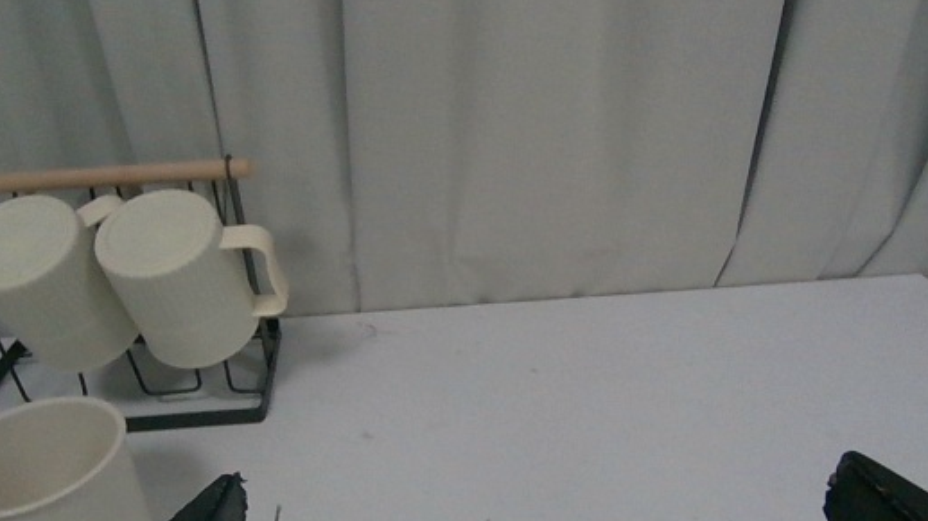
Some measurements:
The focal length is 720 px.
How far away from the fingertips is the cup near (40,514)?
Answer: about 12 inches
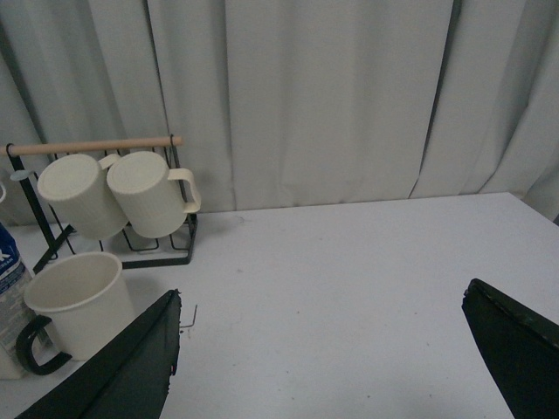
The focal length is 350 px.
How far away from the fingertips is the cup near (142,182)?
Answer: about 15 inches
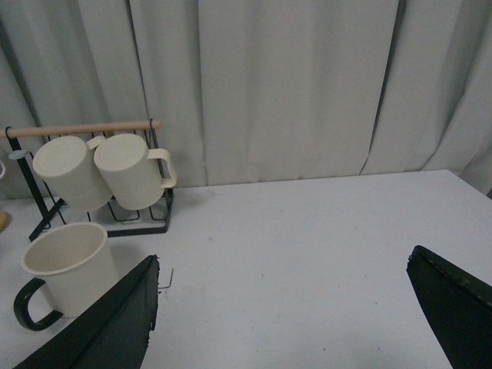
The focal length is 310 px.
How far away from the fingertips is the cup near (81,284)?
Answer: about 13 inches
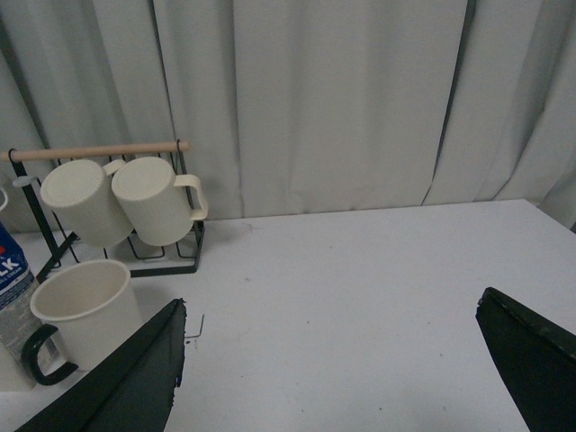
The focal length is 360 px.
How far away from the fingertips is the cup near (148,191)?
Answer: about 15 inches
